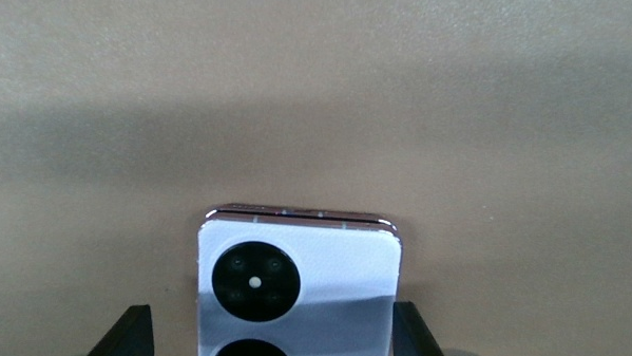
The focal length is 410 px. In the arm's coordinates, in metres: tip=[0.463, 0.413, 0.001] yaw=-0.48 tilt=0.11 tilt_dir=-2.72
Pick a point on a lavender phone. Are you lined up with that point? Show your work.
Lavender phone: pixel (295, 317)
Spot straight below the gripper: (273, 311)
Gap right in the image ~ 0.010 m
Gap up in the image ~ 0.004 m
Image right, in the arm's axes = (cos(yaw), sin(yaw)) = (cos(-0.48), sin(-0.48)) = (0.887, -0.462)
Image up, in the arm's axes = (-sin(yaw), cos(yaw)) = (0.462, 0.887)
Move = gap right * image right + gap up * image up = 0.010 * (0.887, -0.462) + 0.004 * (0.462, 0.887) = (0.011, -0.001) m
New position = tip + move = (0.463, 0.413) + (0.011, -0.001) = (0.474, 0.412) m
Distance to move = sqrt(0.011**2 + (-0.001)**2) = 0.011 m
Lined up (within 0.02 m)? 0.011 < 0.02, so yes
